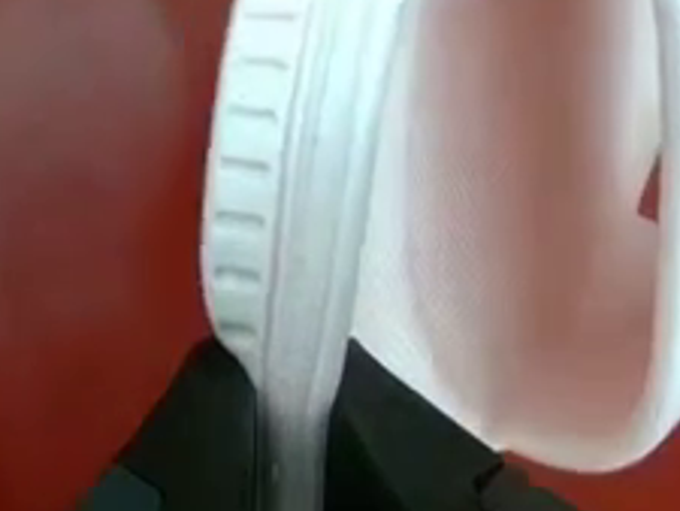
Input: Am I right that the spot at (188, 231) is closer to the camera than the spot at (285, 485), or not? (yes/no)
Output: no
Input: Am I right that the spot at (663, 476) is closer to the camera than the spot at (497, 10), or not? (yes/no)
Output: no
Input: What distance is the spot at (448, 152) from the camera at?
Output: From the lens, the spot at (448, 152) is about 5.5 inches away.
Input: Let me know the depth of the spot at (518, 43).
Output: From the look of it, the spot at (518, 43) is 5.7 inches from the camera.
